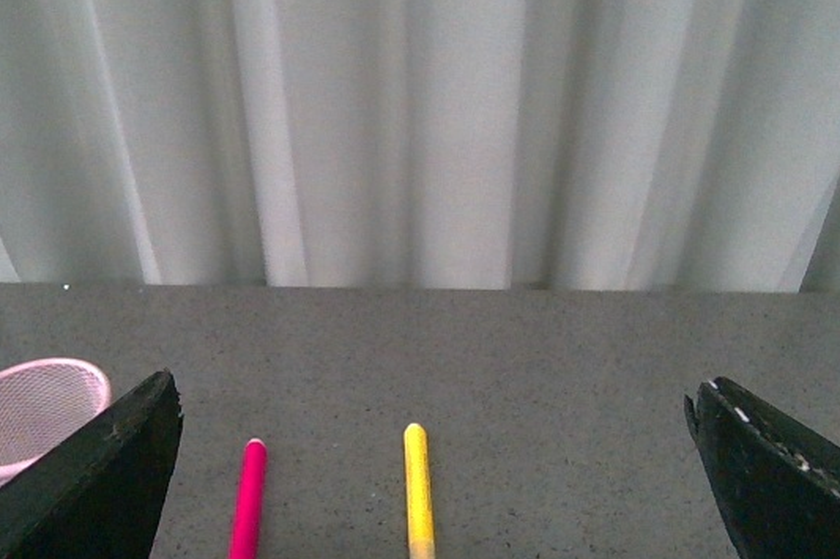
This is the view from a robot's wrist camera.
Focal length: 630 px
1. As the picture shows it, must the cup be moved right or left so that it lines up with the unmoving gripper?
Right.
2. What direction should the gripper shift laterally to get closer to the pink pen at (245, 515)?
Left.
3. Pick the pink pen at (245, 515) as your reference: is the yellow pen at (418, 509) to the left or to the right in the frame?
Right.
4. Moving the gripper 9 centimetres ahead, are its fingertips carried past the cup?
No.
